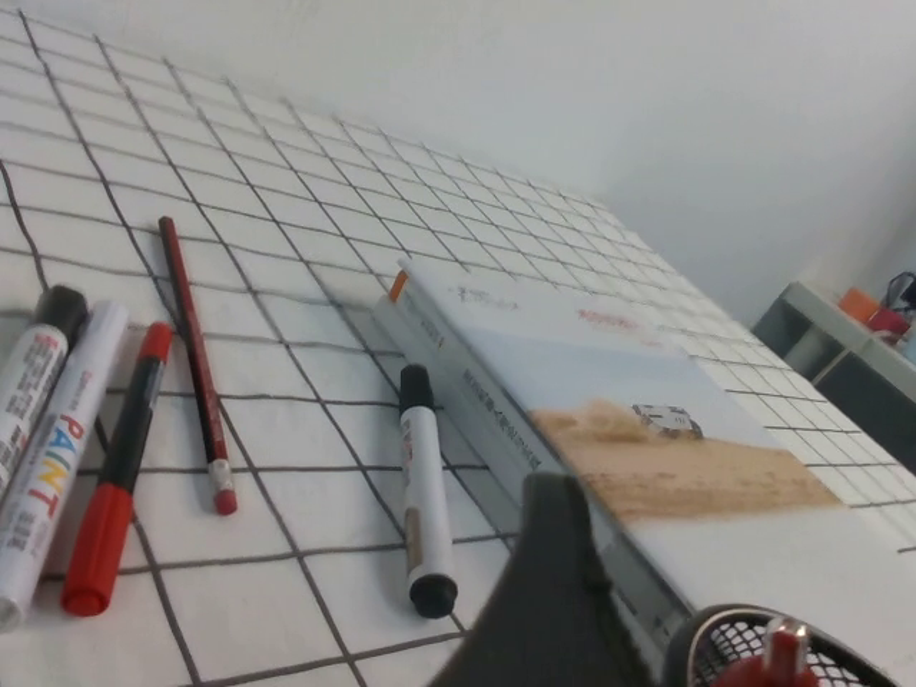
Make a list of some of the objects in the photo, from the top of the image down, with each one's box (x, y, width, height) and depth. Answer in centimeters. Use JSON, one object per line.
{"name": "dark red pencil", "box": [159, 216, 79, 299], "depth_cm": 27.6}
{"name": "white paint marker", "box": [0, 286, 87, 216], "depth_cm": 26.1}
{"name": "white paint marker", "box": [0, 302, 129, 331], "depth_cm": 22.2}
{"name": "red and black marker", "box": [62, 322, 110, 295], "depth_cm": 22.4}
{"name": "white paint marker", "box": [401, 365, 57, 253], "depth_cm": 28.1}

